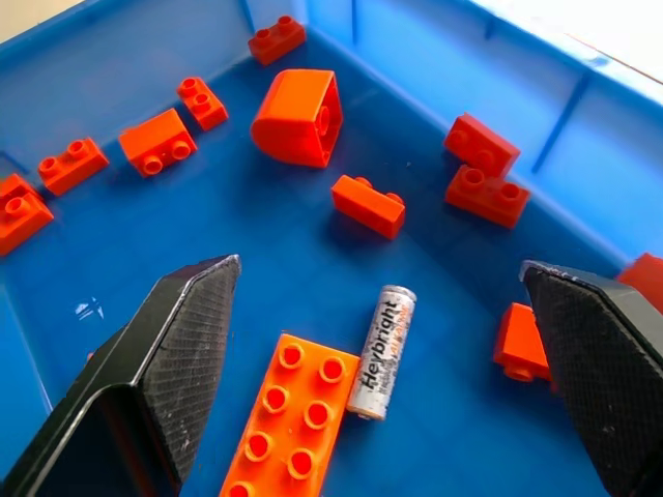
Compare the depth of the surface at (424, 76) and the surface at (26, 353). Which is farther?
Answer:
the surface at (424, 76)
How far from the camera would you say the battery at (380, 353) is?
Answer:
145 mm
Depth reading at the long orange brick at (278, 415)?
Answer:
140 mm
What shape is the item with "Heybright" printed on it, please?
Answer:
A slim cylinder
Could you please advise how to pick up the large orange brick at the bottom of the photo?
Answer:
Please grip it firmly by its two long, flat sides and lift it straight up, taking care not to knock the item beside it.
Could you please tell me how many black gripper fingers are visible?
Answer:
Two fingers
